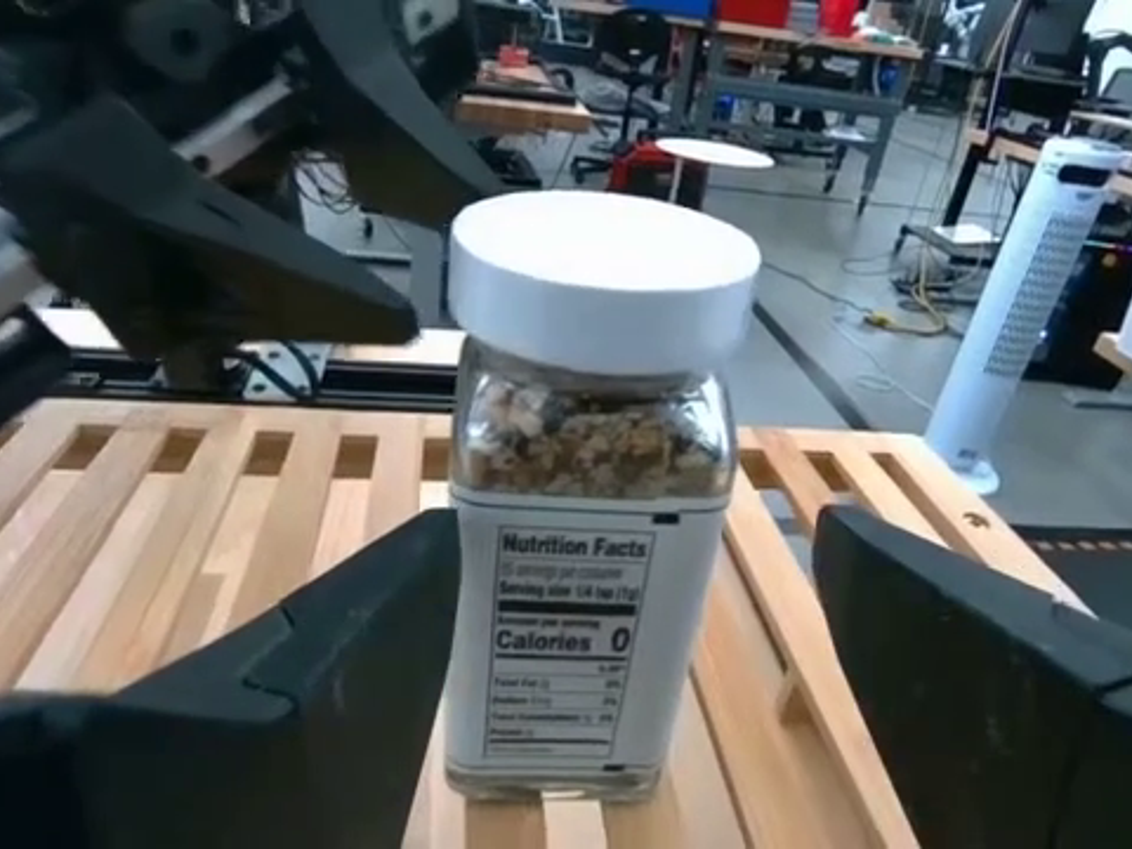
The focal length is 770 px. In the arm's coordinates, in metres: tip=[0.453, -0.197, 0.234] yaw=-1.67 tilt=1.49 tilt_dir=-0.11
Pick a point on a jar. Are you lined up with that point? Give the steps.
Jar: at (600, 279)
Going straight down, the gripper lands at: (640, 554)
Offset right in the image ~ -0.012 m
Offset up in the image ~ 0.003 m
Image right, in the arm's axes = (cos(yaw), sin(yaw)) = (cos(-1.67), sin(-1.67)) = (-0.099, -0.995)
Image up, in the arm's axes = (-sin(yaw), cos(yaw)) = (0.995, -0.099)
Move = offset right * image right + offset up * image up = -0.012 * (-0.099, -0.995) + 0.003 * (0.995, -0.099) = (0.004, 0.012) m
Target = tip + move = (0.453, -0.197) + (0.004, 0.012) = (0.457, -0.185) m
Length of the move = sqrt(0.004**2 + 0.012**2) = 0.013 m
Lined up (within 0.02 m)? 0.013 < 0.02, so yes
